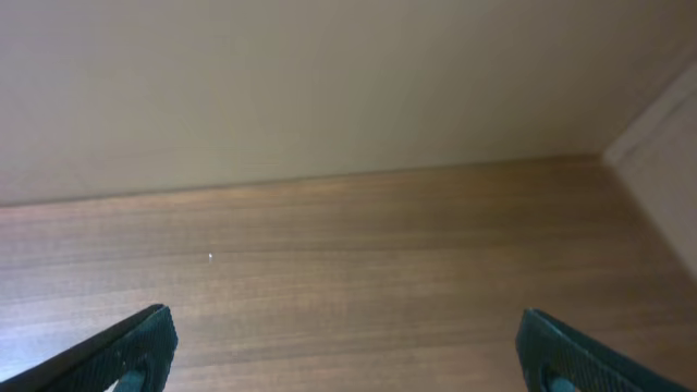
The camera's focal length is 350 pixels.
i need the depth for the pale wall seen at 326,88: 15.6 inches.
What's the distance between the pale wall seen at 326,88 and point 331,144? 3.6 inches.
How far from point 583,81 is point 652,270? 10.6 inches.
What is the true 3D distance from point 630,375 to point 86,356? 3.8 inches.
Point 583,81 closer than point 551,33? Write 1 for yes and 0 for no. 0
